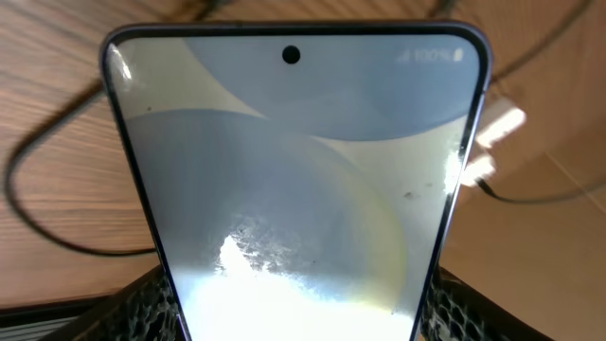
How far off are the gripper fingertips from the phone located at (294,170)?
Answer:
4.1 centimeters
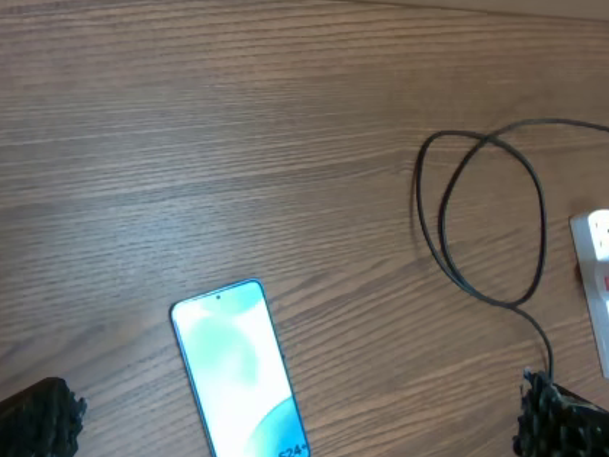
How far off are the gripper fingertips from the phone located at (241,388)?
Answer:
29.1 centimeters
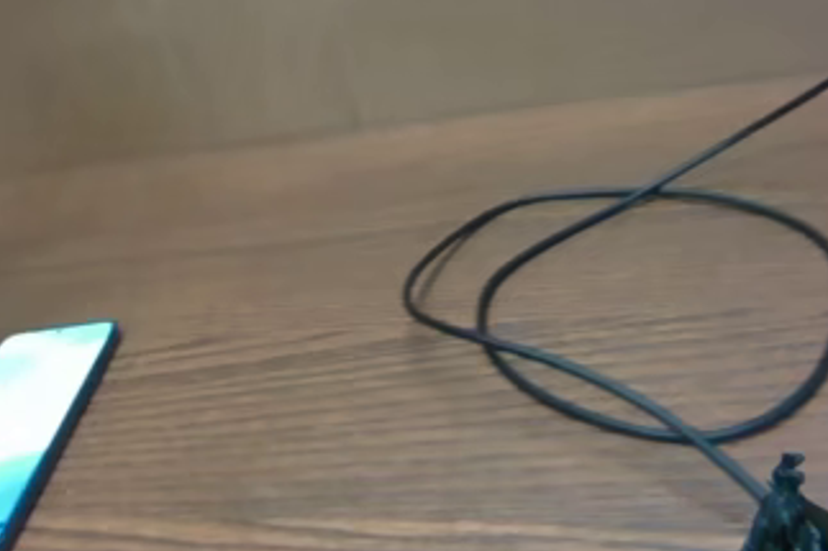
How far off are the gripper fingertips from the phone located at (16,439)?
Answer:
35.5 centimeters
